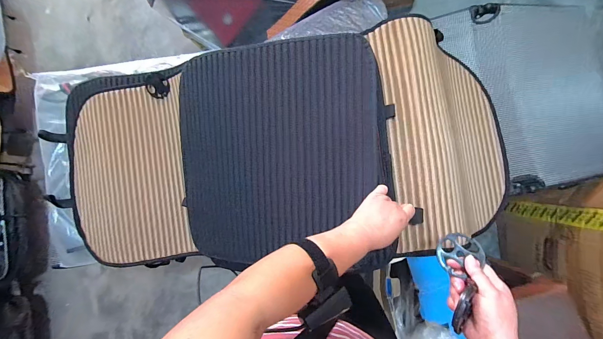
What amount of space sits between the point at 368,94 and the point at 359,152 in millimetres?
111

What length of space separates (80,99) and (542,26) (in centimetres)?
133.0

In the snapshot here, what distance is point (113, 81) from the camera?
77.2cm

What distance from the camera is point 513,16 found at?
2.475 ft

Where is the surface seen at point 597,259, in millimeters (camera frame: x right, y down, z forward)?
(750, 227, 689)

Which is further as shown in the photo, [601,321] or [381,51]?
[601,321]

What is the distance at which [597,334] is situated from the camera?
681 millimetres

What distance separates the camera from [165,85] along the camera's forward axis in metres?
0.715

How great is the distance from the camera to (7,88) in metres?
1.215

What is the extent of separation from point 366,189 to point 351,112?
14.6 cm

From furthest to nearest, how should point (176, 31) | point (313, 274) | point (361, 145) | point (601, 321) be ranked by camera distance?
point (176, 31) > point (601, 321) > point (361, 145) > point (313, 274)

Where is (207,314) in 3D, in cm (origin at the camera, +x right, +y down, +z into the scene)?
(-8.7, 13.4, 25.0)

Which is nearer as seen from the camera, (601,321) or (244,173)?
(244,173)

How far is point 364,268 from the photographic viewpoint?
0.496 meters

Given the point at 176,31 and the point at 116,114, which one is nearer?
the point at 116,114

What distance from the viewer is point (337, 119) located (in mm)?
515

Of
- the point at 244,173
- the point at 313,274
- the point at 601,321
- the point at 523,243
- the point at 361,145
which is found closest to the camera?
the point at 313,274

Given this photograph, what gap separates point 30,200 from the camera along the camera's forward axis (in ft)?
4.586

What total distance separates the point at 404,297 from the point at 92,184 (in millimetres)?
934

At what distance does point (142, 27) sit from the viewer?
1366 mm

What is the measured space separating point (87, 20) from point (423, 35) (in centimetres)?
166.8

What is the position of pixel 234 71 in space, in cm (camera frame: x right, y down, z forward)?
(-14.0, -20.6, 57.2)

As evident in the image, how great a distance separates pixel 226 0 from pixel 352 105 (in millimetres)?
746
